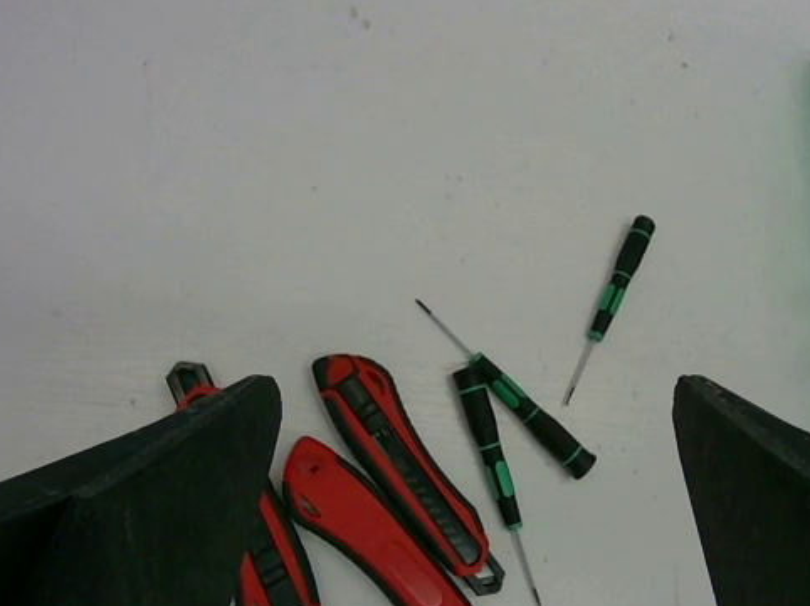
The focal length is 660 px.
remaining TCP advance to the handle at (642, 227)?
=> 25.4cm
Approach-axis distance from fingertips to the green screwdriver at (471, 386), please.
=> 12.8cm
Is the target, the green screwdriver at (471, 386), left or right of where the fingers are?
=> left
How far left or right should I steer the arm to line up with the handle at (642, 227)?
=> right: 10.5cm
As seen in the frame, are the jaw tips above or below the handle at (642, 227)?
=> below
